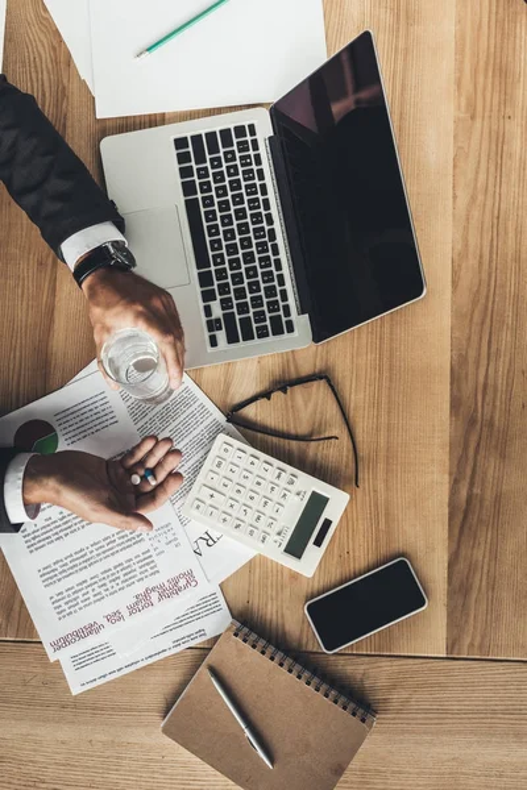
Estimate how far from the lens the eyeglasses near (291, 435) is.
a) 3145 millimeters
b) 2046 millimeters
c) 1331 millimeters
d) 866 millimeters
c
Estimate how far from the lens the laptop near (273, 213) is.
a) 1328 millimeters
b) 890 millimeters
a
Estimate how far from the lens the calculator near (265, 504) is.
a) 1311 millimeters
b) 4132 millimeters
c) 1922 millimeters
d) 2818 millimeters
a
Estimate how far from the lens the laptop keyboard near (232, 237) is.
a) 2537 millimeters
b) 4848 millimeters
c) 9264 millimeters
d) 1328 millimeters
d
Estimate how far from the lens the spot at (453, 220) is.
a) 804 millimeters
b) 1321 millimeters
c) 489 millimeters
b
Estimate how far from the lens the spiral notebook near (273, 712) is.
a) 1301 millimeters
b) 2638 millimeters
a
